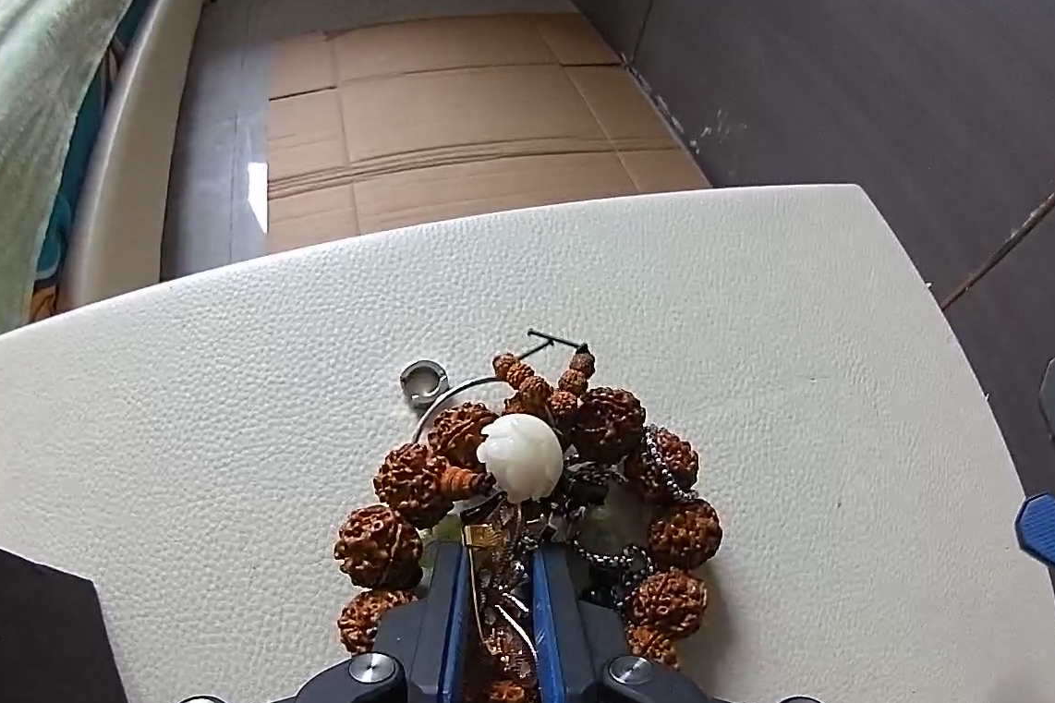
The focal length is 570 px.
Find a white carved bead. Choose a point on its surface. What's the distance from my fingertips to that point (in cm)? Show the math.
Where the fingertips would meet: pixel (496, 560), depth ≈ 13.1 cm
White carved bead: pixel (521, 442), depth ≈ 11.6 cm
Forward = object depth − fingertip depth = 11.6 − 13.1 = -1.5 cm
Right of the fingertips ≈ 0.5 cm
Down from the fingertips ≈ -2.8 cm
Total distance = √(forward² + right² + down²) = √((-1.5)² + 0.5² + (-2.8)²) = 3.2 cm
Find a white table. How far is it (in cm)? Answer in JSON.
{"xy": [817, 344], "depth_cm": 17.0}
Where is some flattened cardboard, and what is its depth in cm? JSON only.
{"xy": [456, 113], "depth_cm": 83.6}
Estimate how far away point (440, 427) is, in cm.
13.3
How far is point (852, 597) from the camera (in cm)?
13.7
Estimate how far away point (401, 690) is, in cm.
7.5
